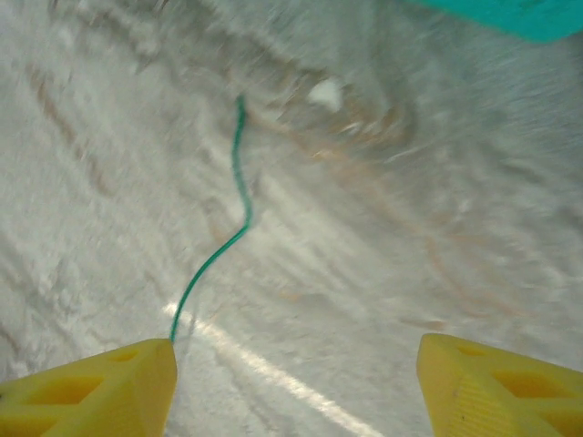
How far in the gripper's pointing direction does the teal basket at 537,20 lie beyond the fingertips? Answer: Something like 4.7 in.
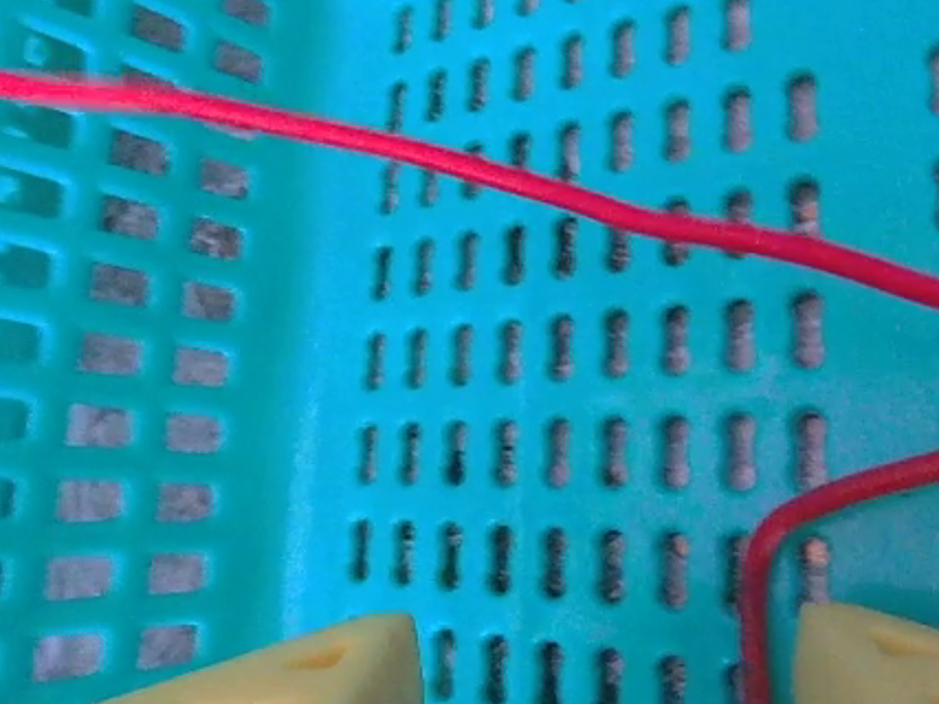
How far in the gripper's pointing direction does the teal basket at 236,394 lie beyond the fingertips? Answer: Something like 2.1 in.
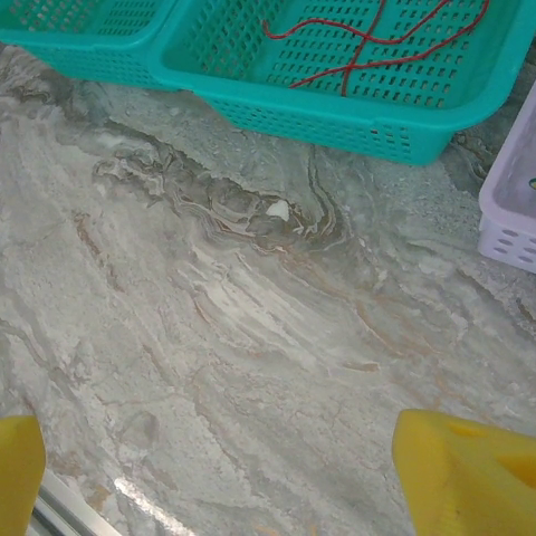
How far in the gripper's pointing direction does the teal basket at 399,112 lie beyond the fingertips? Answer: Something like 8.0 in.
